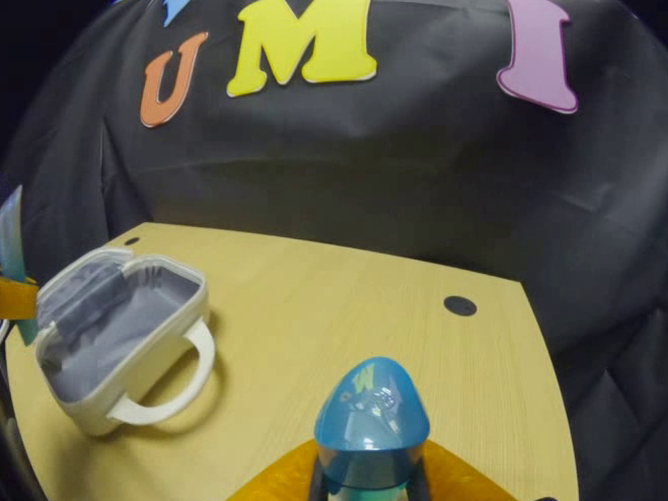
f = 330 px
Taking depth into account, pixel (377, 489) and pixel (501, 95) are 64.6cm apart.
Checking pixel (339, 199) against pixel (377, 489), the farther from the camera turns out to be pixel (339, 199).
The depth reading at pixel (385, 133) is 58.9cm.
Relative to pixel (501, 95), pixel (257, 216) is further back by 27.8cm.
